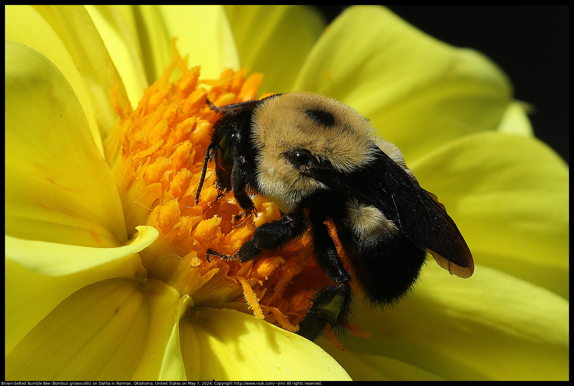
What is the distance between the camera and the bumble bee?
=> 45 mm
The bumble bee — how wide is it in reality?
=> 10 mm
